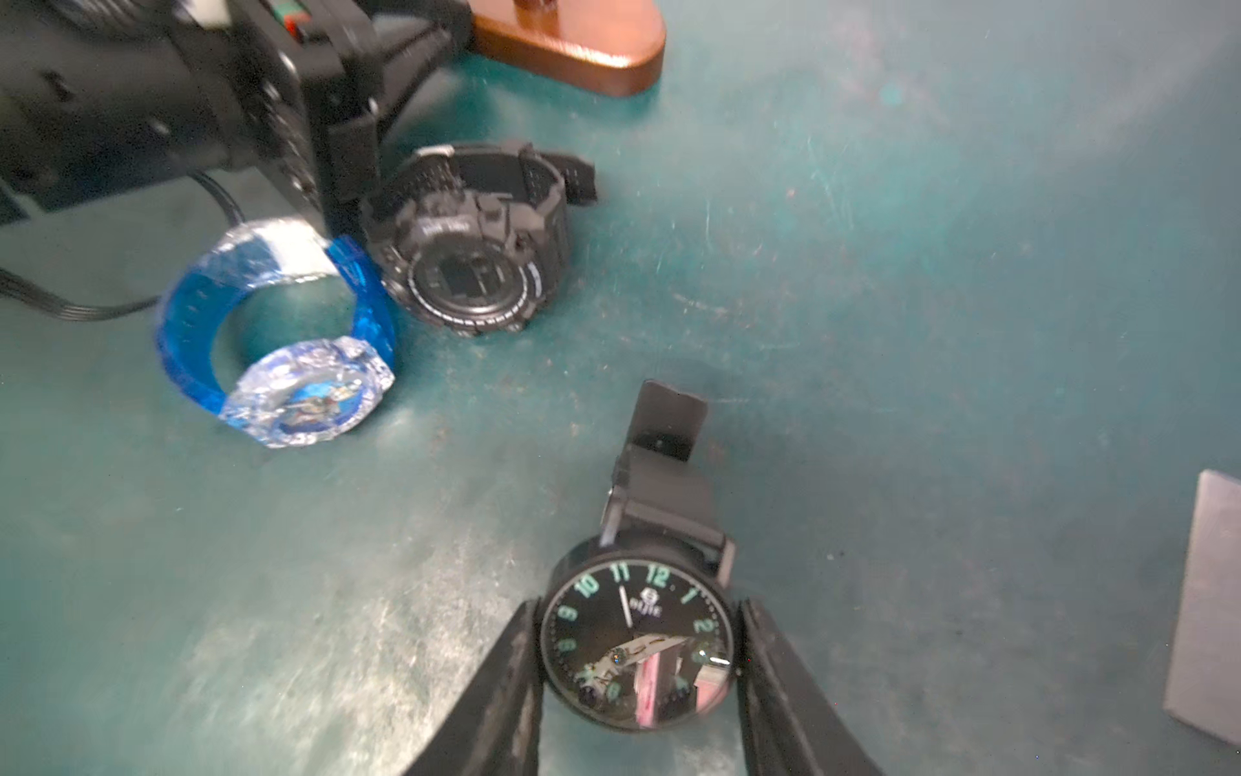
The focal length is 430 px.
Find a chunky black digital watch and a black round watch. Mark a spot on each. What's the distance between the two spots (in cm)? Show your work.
Chunky black digital watch: at (470, 269), depth ≈ 14.5 cm
Black round watch: at (635, 652), depth ≈ 9.7 cm
Gap in the image plane ≈ 10.6 cm
Depth gap = 14.5 − 9.7 = 4.8 cm
Total distance = √(gap in the image plane² + depth gap²) = √(10.6² + 4.8²) = 11.6 cm
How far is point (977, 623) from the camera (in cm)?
16.0
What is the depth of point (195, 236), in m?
0.183
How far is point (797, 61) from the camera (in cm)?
23.0
